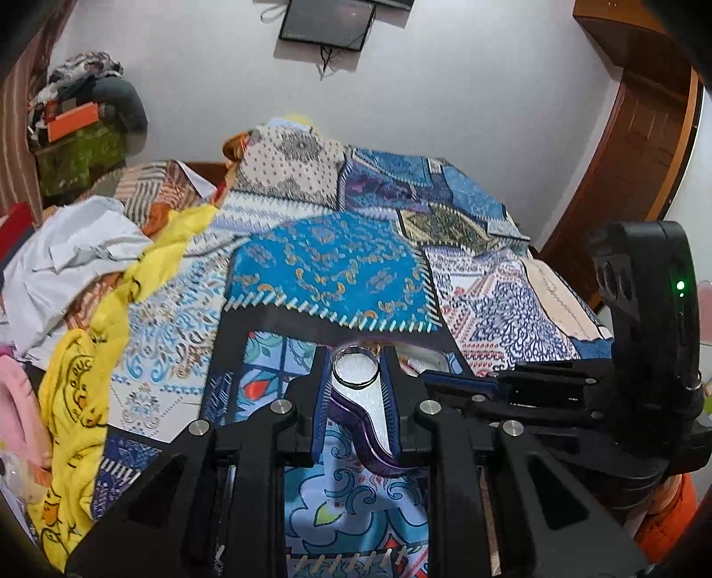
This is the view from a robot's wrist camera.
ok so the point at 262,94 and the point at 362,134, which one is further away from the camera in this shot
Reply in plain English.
It would be the point at 362,134.

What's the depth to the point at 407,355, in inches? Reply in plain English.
The depth is 8.2 inches.

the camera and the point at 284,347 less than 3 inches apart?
no

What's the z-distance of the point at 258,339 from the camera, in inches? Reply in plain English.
I'd estimate 7.7 inches.

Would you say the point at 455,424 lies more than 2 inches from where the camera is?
yes

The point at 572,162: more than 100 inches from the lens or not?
no

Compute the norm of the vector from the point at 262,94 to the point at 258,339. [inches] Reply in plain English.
Just about 54.1 inches.

